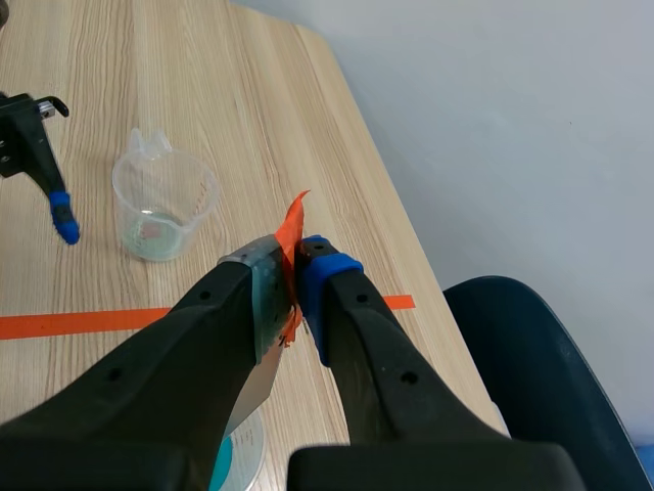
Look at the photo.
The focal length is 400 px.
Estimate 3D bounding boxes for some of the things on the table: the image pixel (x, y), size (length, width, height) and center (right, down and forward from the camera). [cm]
- clear plastic measuring cup: [164, 193], [10.2, 9.3, 8.8], [-16.8, -4.0, 40.9] cm

